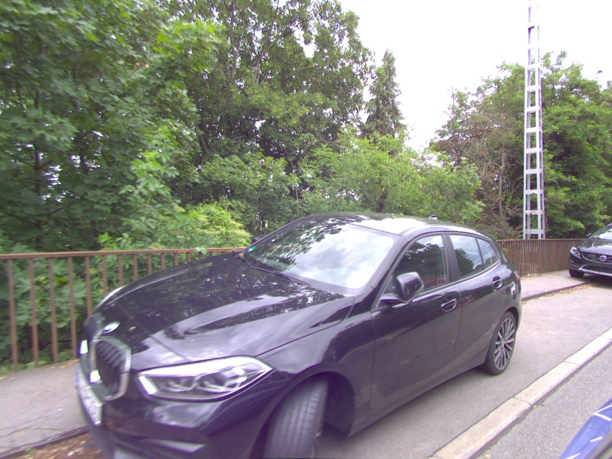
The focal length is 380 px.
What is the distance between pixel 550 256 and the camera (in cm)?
1120

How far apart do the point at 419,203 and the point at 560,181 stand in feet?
33.2

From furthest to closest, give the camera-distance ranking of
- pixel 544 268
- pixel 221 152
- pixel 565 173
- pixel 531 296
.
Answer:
pixel 565 173
pixel 221 152
pixel 544 268
pixel 531 296

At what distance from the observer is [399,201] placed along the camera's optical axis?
388 inches

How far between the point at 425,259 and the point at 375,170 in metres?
6.80

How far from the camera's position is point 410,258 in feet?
11.2

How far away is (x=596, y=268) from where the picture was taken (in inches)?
373

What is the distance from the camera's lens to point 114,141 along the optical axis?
16.3 feet

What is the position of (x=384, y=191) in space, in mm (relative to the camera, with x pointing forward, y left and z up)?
(11065, -2289, 1056)

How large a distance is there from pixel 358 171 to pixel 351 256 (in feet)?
23.2

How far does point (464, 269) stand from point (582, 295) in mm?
5743

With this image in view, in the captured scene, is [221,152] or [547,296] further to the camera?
[221,152]

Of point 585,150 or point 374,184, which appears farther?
point 585,150

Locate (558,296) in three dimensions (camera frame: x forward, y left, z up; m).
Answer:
(7.62, -5.01, -1.27)

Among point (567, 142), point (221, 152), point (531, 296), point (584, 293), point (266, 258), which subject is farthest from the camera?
point (567, 142)

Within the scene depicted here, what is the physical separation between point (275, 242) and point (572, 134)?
1736 cm

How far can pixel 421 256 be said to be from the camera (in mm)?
3352

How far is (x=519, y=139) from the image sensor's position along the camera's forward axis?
16453mm

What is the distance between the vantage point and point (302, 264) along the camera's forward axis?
4.03 m

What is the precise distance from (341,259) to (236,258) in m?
1.34

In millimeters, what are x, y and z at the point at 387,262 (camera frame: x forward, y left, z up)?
(4628, -988, -391)

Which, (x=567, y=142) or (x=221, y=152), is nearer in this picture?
(x=221, y=152)

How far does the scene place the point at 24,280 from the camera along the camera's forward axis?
144 inches
